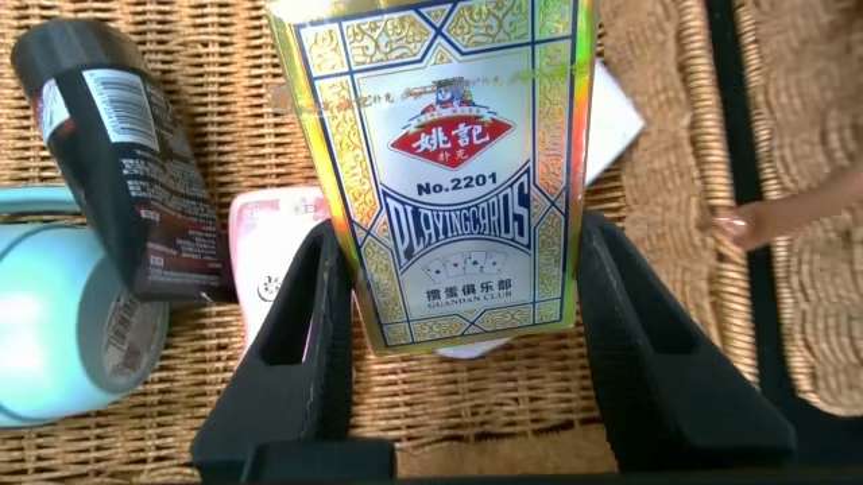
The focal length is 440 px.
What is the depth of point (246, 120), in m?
0.224
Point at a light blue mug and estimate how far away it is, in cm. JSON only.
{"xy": [82, 336], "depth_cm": 14.7}
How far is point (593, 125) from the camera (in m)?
0.193
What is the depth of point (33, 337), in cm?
14.0
